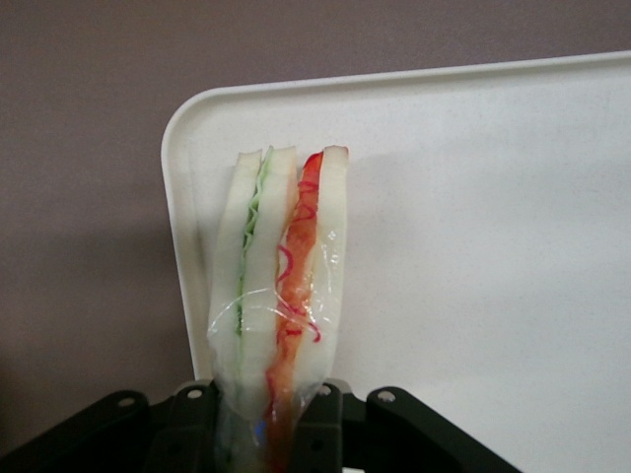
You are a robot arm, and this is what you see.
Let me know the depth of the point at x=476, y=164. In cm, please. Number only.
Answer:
20.5
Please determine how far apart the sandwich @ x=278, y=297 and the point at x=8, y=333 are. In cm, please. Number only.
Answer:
20.1
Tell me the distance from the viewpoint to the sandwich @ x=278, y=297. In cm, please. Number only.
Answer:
12.0
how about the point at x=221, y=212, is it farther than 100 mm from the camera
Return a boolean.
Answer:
true
